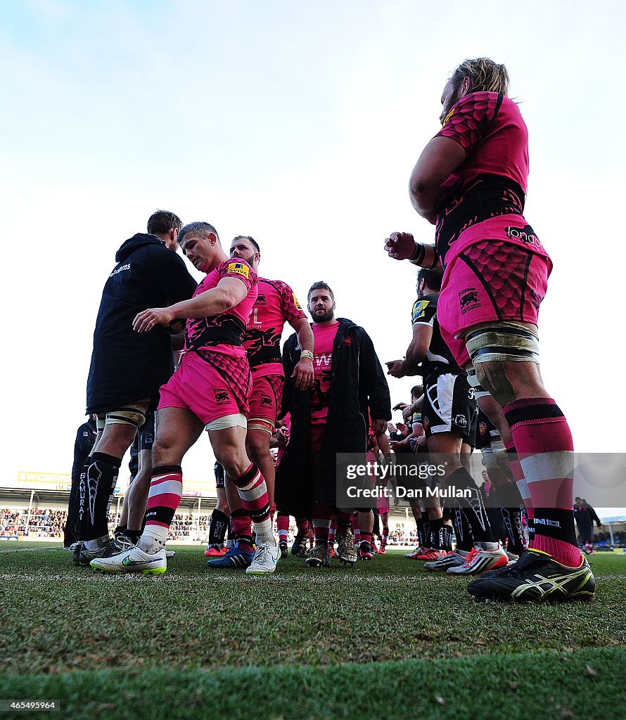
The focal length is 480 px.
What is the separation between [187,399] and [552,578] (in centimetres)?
189

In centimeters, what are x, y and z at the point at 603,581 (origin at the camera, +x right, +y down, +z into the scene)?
(172, 131, 282)

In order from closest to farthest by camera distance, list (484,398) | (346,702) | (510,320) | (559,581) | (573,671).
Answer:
(346,702)
(573,671)
(559,581)
(510,320)
(484,398)

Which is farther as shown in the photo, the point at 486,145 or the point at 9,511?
the point at 9,511

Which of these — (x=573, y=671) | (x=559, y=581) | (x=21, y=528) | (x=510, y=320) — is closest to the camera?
(x=573, y=671)

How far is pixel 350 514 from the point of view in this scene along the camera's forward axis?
4.35 m

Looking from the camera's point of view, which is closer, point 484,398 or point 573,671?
point 573,671

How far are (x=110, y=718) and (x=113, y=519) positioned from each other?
123ft

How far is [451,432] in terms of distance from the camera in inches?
153

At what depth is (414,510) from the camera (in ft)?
28.9

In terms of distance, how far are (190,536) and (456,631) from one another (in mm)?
38084

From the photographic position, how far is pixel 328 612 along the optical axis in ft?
4.18

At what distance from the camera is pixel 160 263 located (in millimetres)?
3330

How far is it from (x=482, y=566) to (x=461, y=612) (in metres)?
1.88

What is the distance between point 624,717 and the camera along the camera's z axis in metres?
0.60

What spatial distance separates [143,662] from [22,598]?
0.85 meters

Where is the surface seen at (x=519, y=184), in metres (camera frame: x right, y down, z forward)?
(0.94, -0.80, 2.17)

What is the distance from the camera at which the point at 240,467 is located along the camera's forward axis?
269 cm

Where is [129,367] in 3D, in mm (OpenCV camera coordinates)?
(-1168, 47, 3041)

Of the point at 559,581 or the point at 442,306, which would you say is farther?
the point at 442,306

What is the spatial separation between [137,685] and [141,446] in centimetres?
329

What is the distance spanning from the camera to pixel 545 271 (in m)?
2.00

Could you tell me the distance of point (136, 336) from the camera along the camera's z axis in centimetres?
313
